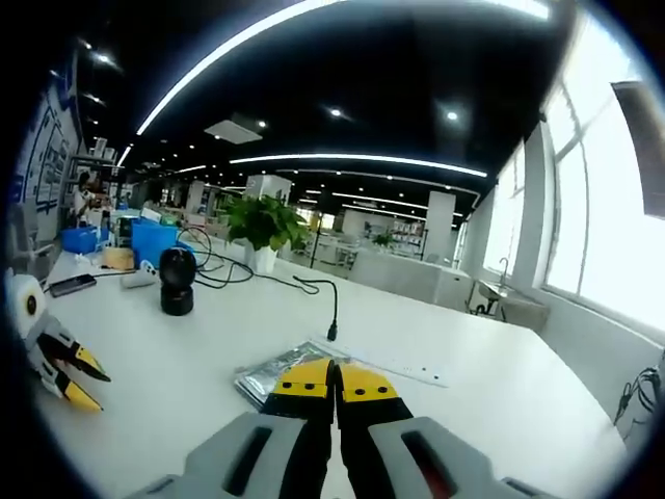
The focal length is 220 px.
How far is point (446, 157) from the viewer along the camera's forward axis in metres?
3.416

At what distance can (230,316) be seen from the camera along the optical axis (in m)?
0.427

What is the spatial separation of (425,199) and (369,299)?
4.814 meters

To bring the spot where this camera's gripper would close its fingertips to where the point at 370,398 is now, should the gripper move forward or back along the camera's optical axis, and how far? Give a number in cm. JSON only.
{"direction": "back", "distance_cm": 5.4}

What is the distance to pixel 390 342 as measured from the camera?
0.476 m

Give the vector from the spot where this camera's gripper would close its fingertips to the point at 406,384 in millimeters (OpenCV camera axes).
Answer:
(96, 163, 192)

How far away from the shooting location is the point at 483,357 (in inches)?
16.65

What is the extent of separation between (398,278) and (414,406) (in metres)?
0.810

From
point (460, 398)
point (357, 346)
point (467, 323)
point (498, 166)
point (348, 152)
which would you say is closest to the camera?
point (460, 398)

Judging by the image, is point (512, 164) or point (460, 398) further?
point (512, 164)

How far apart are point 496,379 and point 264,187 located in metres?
5.919

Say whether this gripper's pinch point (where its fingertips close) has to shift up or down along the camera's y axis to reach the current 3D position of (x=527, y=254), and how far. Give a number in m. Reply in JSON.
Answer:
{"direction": "up", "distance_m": 0.075}

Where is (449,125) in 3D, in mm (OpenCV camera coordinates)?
(1508, -1872, 2480)

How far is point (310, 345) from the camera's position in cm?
39.1

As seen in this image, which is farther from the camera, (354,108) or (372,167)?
(372,167)

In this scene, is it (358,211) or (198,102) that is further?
(358,211)

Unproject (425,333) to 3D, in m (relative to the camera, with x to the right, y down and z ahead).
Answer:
(0.225, 0.213, 0.554)

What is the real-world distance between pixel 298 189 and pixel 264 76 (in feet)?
11.306

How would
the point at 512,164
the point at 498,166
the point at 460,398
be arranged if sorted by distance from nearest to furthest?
the point at 460,398
the point at 512,164
the point at 498,166

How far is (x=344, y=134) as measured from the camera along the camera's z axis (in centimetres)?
349.8

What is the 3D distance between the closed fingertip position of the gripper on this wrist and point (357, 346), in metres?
0.335

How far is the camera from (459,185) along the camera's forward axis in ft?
14.665

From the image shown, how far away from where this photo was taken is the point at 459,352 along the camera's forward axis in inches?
17.51

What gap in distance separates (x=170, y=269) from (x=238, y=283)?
0.323 metres

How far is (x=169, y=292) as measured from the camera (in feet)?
1.123

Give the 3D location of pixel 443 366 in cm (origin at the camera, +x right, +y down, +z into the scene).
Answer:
(20.6, 22.9, 38.3)

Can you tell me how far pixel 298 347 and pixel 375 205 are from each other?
4855 millimetres
